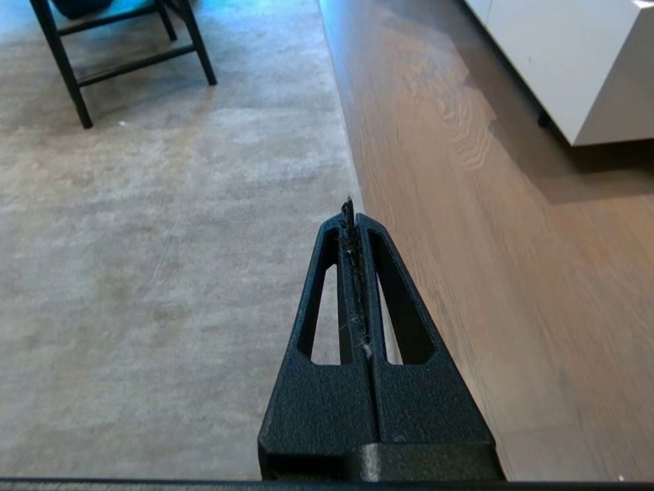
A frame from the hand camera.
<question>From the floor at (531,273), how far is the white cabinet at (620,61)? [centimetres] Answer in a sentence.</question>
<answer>The real-world distance between the floor at (531,273) and the white cabinet at (620,61) is approximately 43.4 centimetres.</answer>
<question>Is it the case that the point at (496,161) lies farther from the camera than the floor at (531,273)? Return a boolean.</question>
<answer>True</answer>
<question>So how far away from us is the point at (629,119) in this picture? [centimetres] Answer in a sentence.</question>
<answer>From the viewpoint of this photo, the point at (629,119) is 95.8 centimetres away.</answer>
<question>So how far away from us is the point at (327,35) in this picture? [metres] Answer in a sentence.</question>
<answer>From the lens, the point at (327,35) is about 1.572 metres away.</answer>
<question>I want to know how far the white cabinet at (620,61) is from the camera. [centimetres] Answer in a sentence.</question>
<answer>Seen from the camera, the white cabinet at (620,61) lies at a depth of 84.4 centimetres.</answer>
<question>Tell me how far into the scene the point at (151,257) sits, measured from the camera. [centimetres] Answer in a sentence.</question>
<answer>In camera coordinates, the point at (151,257) has a depth of 96.0 centimetres.</answer>
